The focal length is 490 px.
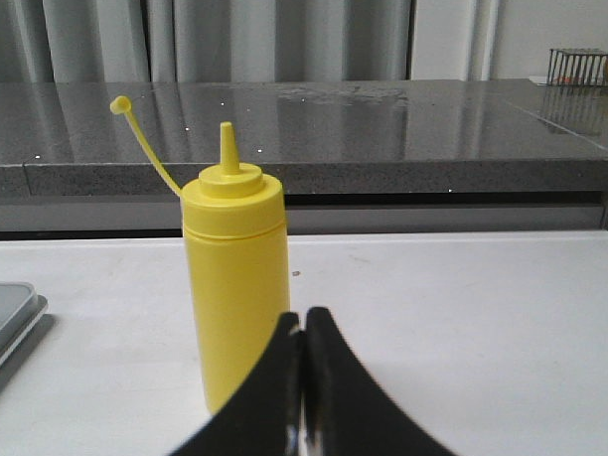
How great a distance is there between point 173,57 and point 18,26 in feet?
1.12

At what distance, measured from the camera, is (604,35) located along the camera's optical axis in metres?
1.10

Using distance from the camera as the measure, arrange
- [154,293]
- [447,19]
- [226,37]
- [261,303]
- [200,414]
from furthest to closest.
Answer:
[226,37] > [447,19] > [154,293] > [200,414] > [261,303]

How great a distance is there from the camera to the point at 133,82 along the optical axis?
1.12 metres

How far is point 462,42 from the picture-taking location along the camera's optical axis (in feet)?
3.59

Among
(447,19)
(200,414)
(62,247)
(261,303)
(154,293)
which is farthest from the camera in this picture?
(447,19)

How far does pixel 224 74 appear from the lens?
1188 mm

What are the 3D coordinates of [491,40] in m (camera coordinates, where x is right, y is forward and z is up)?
(0.415, 1.083, 0.417)

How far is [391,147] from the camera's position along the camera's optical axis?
61.5 cm

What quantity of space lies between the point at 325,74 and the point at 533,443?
0.99m

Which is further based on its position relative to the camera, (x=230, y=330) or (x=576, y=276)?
(x=576, y=276)

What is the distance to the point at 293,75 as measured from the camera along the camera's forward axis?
117.7 cm

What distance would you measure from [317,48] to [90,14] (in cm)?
52.1

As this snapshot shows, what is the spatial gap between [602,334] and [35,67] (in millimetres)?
1193

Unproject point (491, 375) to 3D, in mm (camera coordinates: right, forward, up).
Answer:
(143, 381, -112)

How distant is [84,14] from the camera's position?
1.10m

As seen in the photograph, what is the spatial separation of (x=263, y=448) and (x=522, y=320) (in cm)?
43.3

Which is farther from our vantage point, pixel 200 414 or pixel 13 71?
pixel 13 71

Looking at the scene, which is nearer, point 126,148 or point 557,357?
point 557,357

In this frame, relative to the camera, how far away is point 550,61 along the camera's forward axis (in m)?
1.08

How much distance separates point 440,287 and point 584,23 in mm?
925

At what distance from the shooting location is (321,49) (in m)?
1.15

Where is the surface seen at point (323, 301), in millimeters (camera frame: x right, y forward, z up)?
(19, 477, -71)
